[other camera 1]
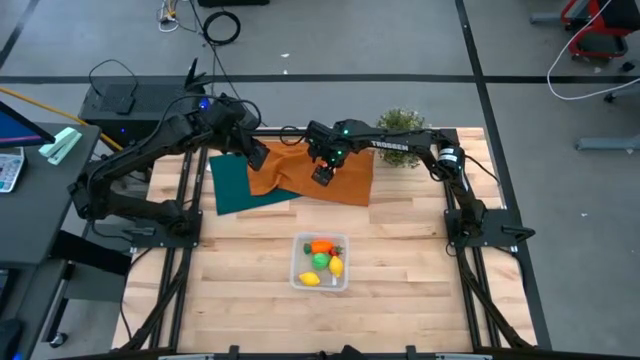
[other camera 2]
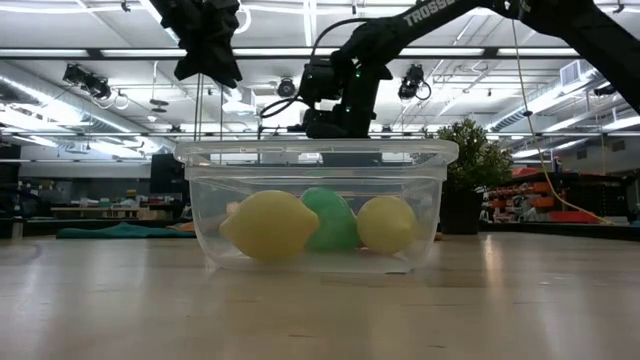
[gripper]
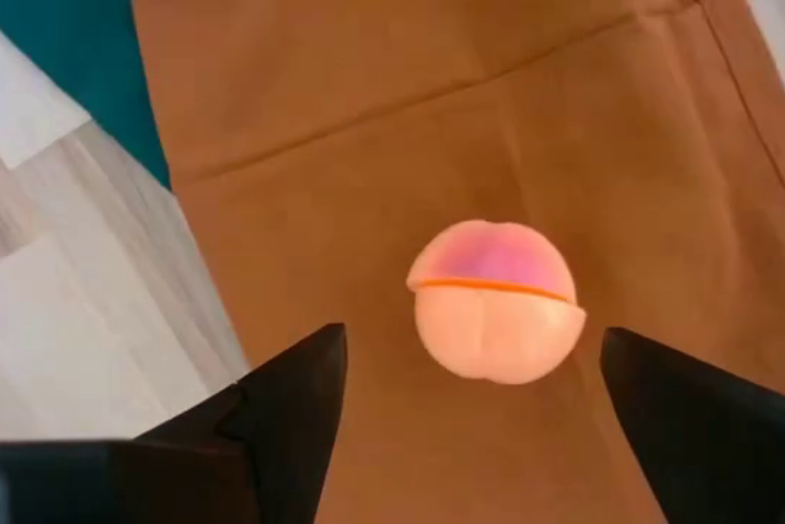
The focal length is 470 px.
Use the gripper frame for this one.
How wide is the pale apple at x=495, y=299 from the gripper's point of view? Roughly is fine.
The pale apple at x=495, y=299 is approximately 51 millimeters in width.

